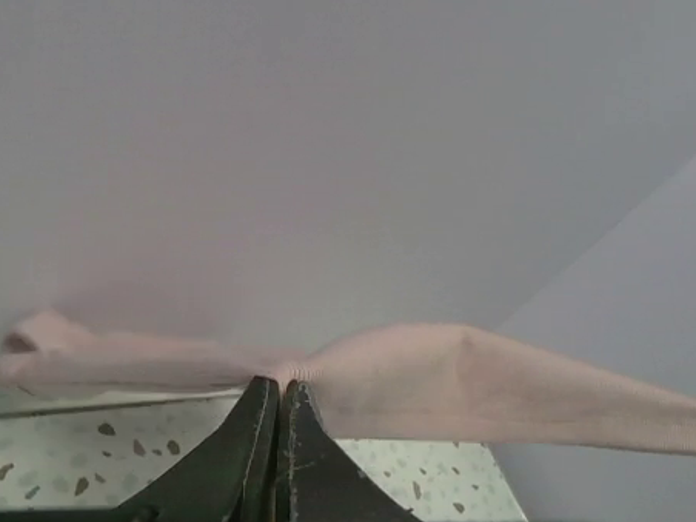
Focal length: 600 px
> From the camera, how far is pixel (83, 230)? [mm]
Approx. 476 mm
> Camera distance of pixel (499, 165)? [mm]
Approx. 644 mm
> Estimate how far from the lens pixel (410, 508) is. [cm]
Approx. 78.9 cm
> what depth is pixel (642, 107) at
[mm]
Approx. 668 mm
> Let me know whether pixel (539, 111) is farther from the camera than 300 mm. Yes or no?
Yes
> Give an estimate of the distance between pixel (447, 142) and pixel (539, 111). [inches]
Approx. 3.9 in
